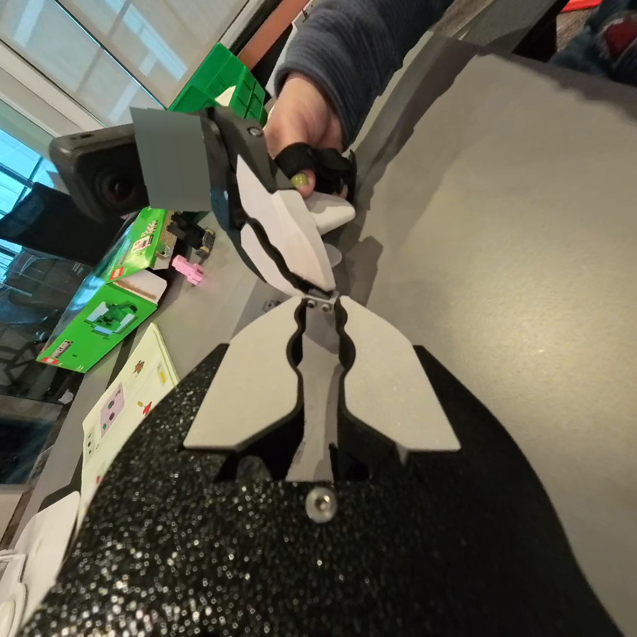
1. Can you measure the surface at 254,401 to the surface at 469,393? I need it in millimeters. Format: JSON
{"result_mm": 61}
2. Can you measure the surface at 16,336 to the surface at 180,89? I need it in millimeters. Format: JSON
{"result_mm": 3349}
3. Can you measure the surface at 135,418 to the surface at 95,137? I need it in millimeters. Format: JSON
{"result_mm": 280}
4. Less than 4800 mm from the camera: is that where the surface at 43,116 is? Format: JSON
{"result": true}
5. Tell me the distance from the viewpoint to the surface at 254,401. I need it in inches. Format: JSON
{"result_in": 2.9}
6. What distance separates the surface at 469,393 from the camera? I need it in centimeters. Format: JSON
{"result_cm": 7.7}
